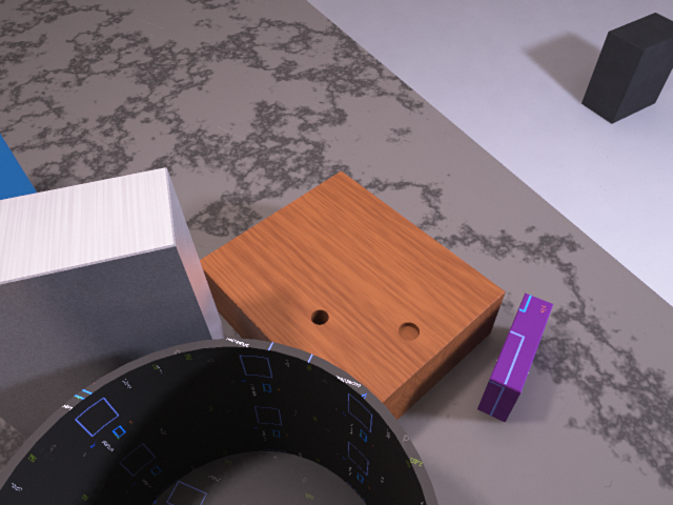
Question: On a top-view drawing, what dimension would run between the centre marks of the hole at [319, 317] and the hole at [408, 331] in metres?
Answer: 0.06

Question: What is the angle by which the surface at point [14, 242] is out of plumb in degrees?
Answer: 90

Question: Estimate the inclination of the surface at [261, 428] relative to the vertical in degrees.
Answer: 4

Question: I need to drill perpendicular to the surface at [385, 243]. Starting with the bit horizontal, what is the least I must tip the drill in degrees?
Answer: 90

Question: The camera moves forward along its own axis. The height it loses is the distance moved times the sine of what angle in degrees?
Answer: 51

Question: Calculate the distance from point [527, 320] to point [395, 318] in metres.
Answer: 0.09

